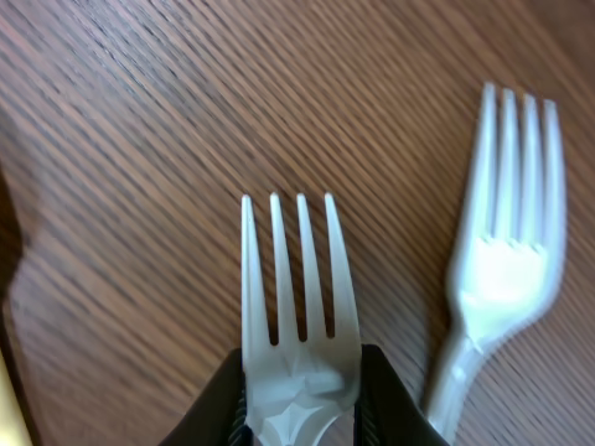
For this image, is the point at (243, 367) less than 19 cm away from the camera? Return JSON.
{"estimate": true}
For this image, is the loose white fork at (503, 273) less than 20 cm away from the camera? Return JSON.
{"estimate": true}
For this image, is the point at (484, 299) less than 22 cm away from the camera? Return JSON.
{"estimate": true}
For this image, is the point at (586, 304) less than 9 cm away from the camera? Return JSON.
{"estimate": false}
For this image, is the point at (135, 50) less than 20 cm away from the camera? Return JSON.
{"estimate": true}
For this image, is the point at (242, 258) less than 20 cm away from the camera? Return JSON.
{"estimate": true}
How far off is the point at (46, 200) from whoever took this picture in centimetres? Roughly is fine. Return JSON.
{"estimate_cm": 9}
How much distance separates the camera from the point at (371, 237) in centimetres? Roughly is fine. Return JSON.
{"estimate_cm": 10}
